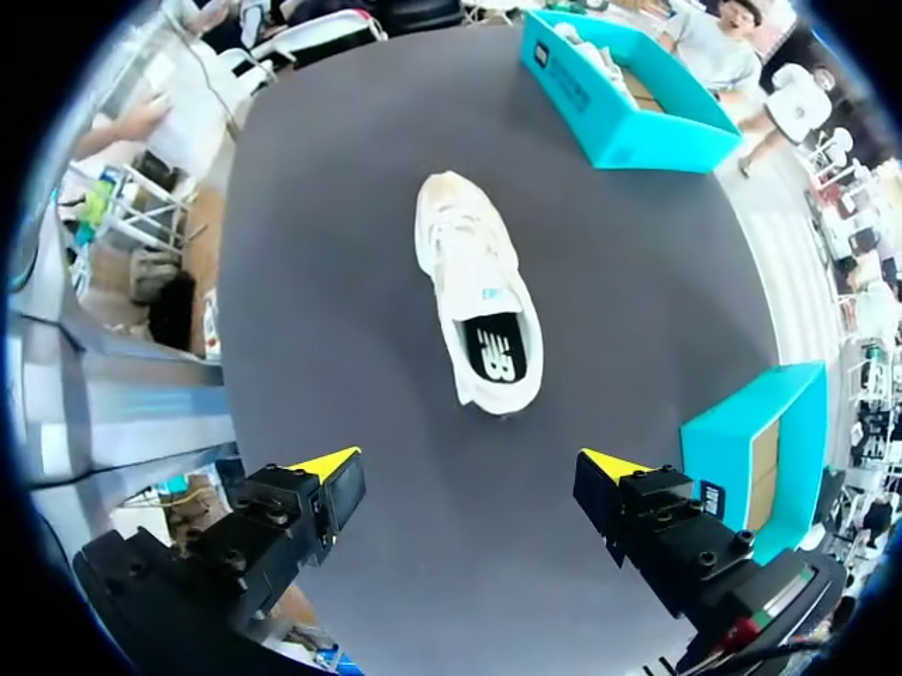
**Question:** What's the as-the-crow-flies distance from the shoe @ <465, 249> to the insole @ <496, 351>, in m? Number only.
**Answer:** 0.109

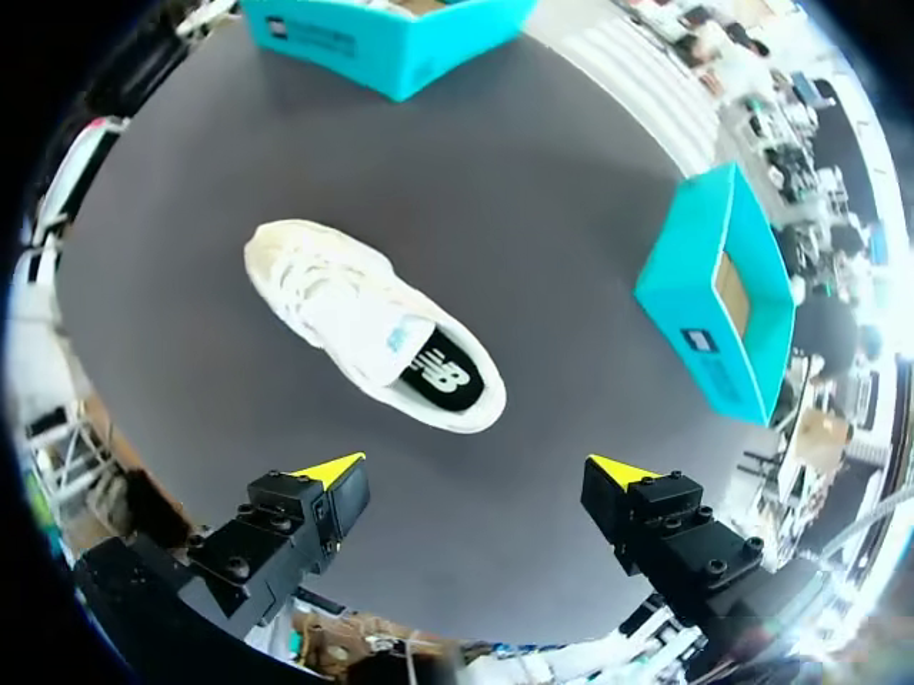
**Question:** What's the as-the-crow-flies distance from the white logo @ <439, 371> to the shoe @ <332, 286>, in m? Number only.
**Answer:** 0.127

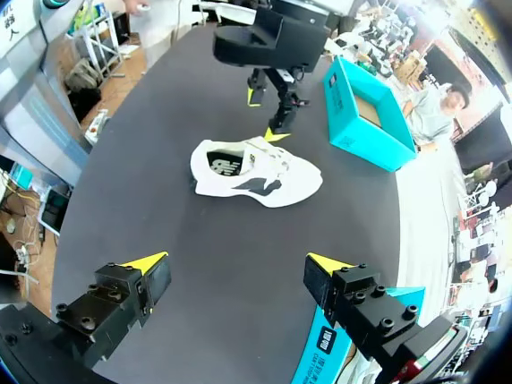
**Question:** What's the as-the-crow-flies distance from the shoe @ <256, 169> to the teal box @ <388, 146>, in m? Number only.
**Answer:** 0.437

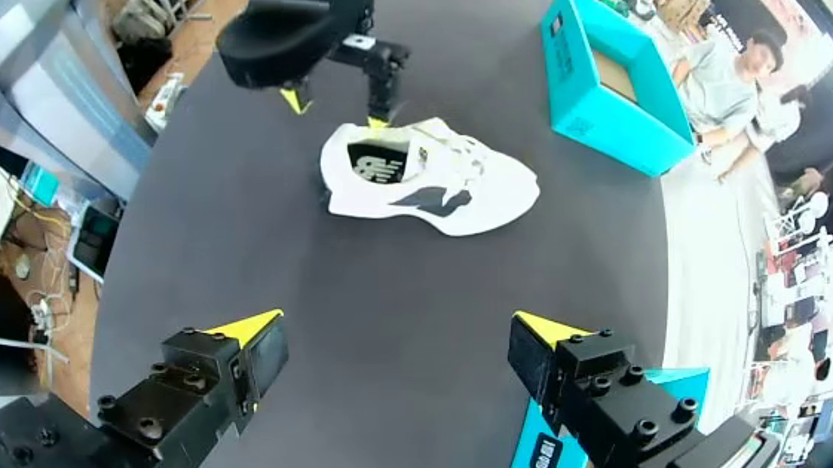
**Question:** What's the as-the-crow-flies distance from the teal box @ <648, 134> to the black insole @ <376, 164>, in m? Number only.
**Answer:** 0.485

